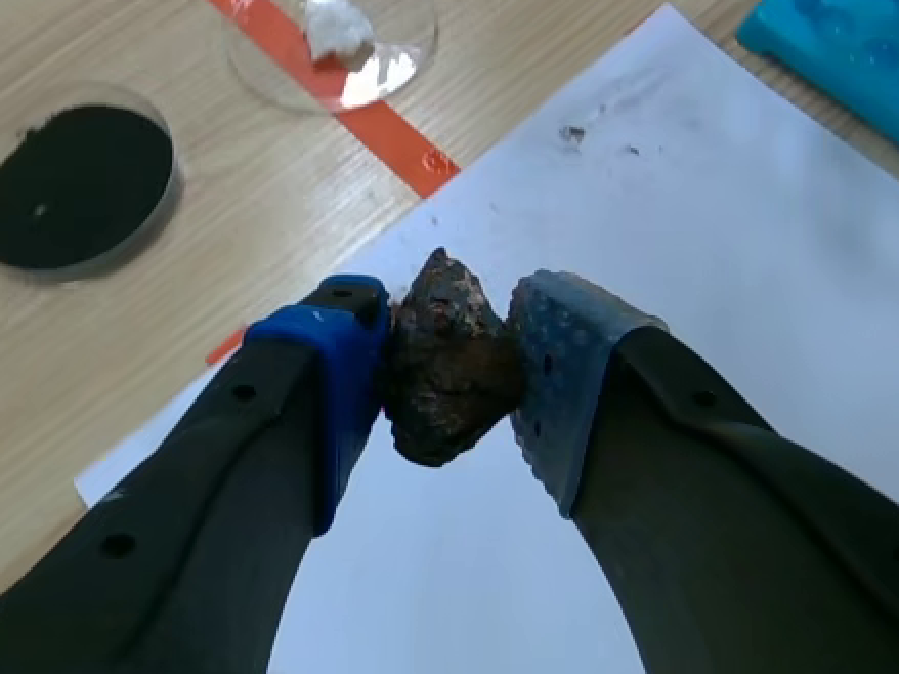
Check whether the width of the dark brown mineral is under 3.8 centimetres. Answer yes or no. Yes.
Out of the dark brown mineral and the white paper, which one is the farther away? The white paper.
